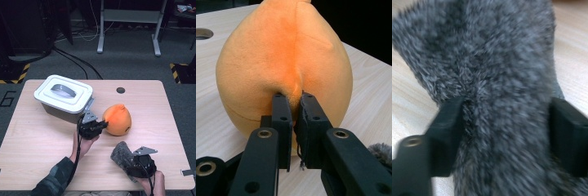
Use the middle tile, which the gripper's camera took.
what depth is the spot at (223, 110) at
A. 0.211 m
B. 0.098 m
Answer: A.
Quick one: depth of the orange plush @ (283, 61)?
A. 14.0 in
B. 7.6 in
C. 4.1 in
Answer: C.
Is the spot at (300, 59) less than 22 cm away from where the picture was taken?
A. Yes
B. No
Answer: A.
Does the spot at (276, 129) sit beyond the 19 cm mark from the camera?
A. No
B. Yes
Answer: A.
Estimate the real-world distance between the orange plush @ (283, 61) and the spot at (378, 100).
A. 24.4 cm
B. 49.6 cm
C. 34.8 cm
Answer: A.
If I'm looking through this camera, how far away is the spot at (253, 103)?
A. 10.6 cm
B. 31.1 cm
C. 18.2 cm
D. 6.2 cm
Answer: A.
